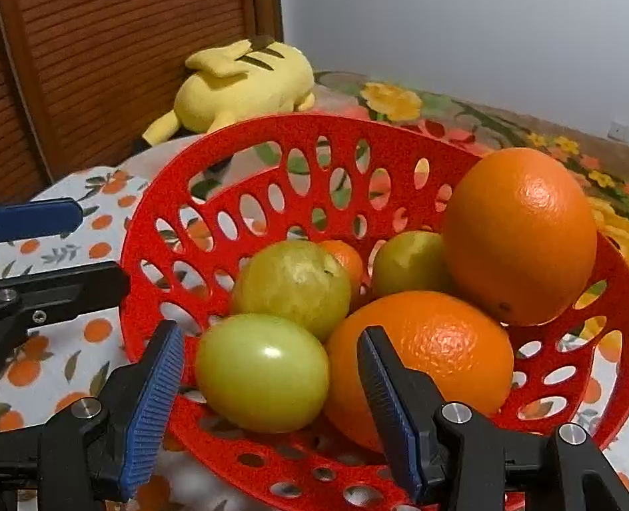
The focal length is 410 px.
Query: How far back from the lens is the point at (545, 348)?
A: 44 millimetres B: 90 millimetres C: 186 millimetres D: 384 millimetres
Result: C
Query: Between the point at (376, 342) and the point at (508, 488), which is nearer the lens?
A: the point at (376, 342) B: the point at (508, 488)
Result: B
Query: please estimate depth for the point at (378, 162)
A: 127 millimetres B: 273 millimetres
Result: B
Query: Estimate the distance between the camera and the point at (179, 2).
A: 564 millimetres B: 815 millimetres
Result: B
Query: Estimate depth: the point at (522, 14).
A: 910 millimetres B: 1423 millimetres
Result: B
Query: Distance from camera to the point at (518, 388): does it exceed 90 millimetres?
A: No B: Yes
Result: B
